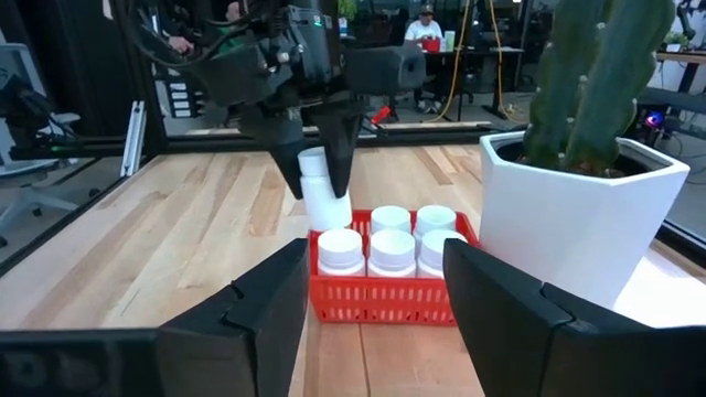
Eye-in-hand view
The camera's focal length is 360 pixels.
side shift to align with the hexagonal pot at (574, 215) = 14.1 cm to the right.
the hexagonal pot at (574, 215) forward separation from the fingertips along the gripper's pointing direction = 13.0 cm.
